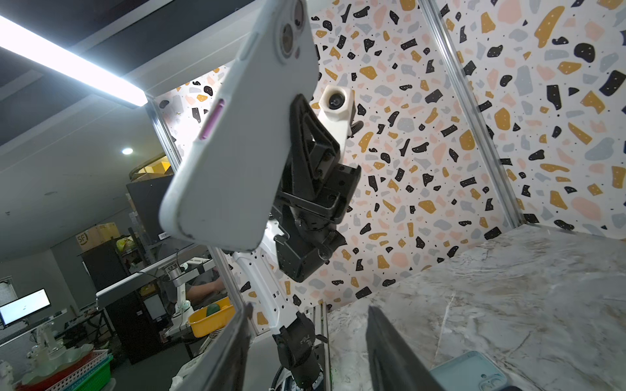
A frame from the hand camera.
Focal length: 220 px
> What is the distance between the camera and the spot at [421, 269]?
Somewhere near 801 millimeters.
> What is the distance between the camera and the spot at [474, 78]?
Somewhere near 717 millimeters.
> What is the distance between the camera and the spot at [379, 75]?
Somewhere near 804 millimeters.
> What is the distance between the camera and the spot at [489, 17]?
Somewhere near 602 millimeters.
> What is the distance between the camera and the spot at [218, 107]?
Somewhere near 108 millimeters.
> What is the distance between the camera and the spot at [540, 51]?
Somewhere near 525 millimeters.
